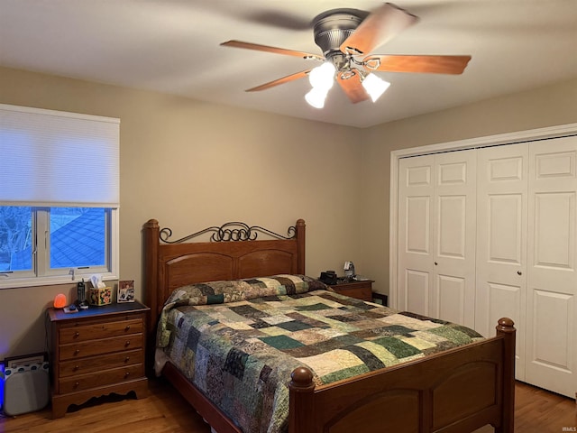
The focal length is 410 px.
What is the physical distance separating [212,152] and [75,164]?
1.18 metres

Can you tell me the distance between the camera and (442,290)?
4141 mm

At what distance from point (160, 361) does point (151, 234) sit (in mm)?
1025

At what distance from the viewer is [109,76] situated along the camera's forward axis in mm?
3178

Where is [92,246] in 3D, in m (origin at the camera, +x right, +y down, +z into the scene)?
(-1.63, 0.25, 3.42)

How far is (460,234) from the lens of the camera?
396cm

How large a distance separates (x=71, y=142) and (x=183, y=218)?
1.08 metres

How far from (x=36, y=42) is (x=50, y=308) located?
1.87 meters

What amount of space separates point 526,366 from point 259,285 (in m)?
2.37

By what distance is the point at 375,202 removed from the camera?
480 centimetres

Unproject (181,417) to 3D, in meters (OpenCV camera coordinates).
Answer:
(-0.74, 1.39, 2.86)

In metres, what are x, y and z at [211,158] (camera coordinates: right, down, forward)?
(-0.73, -0.55, 3.88)

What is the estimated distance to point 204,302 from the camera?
10.8ft

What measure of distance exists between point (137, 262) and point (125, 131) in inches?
43.7

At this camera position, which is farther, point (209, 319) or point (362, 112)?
point (362, 112)

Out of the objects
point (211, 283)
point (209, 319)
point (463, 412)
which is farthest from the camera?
point (211, 283)

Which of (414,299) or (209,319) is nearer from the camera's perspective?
(209,319)

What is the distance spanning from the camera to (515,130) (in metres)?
3.51

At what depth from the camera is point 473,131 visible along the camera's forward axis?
379 centimetres

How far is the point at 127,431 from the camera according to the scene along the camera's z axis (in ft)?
8.73

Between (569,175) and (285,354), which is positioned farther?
(569,175)

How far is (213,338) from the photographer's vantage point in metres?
2.56

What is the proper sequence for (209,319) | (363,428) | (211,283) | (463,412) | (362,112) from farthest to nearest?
(362,112) > (211,283) > (209,319) > (463,412) > (363,428)
